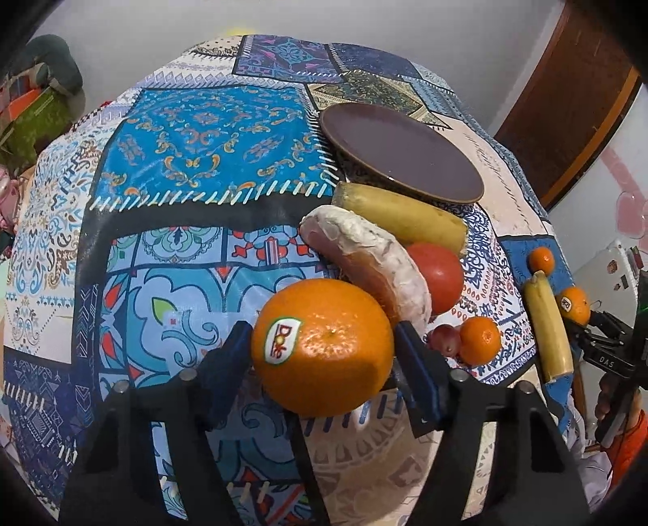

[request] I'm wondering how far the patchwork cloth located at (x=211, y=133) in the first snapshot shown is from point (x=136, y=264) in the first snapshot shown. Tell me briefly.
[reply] I'd say 14.6cm.
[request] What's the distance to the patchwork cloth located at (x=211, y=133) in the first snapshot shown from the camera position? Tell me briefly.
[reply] 20.1cm.
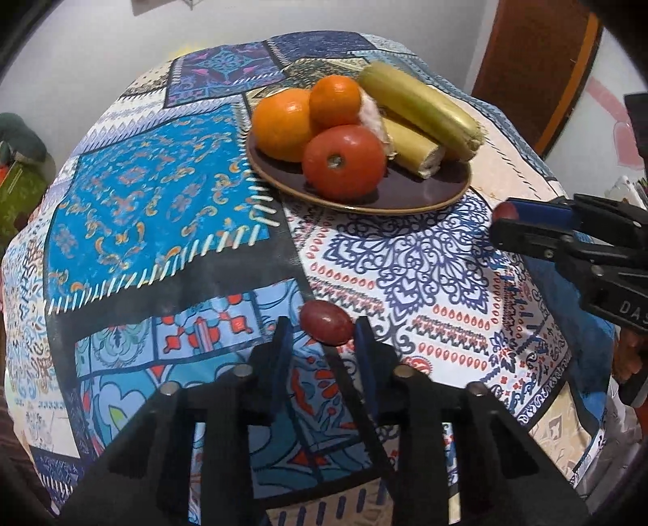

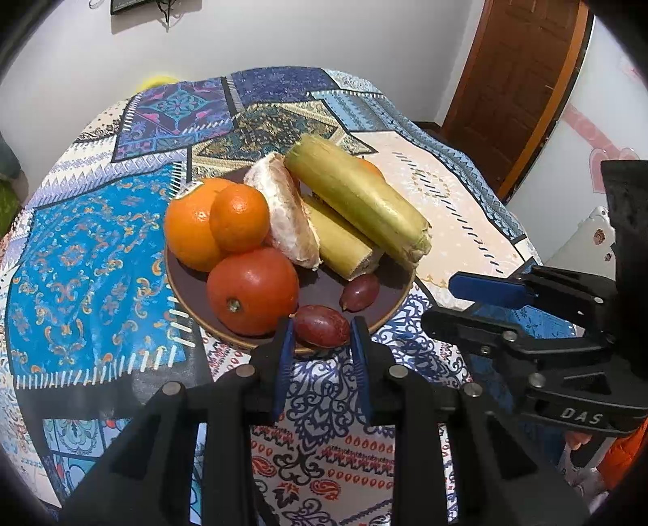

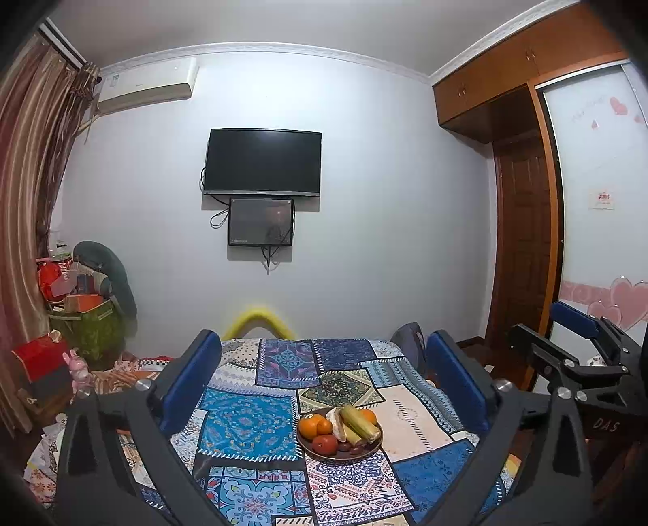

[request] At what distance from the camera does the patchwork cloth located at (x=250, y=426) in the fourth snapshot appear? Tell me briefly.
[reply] It's roughly 46.9cm from the lens.
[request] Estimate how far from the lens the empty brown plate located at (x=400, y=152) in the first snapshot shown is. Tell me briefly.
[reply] About 25.0cm from the camera.
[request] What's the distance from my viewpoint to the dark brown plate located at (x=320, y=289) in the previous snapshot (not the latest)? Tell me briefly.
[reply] It's roughly 17.1cm from the lens.
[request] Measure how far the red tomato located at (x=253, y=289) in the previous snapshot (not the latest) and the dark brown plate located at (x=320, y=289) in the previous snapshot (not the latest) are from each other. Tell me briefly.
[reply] About 6.6cm apart.
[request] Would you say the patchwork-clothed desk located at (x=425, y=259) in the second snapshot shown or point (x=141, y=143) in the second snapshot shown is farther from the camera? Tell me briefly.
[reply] My answer is point (x=141, y=143) in the second snapshot shown.
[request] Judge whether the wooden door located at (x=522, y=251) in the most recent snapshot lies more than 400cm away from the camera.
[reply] No.
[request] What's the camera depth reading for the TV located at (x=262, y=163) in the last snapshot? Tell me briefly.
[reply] It's about 140.0cm away.
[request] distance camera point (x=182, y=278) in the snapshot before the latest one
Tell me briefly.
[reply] It's 14.4cm away.
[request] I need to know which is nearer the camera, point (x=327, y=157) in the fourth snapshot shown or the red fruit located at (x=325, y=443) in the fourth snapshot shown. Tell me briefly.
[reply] The red fruit located at (x=325, y=443) in the fourth snapshot shown is closer.
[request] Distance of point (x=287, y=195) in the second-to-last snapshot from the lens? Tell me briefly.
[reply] Somewhere near 14.0cm.
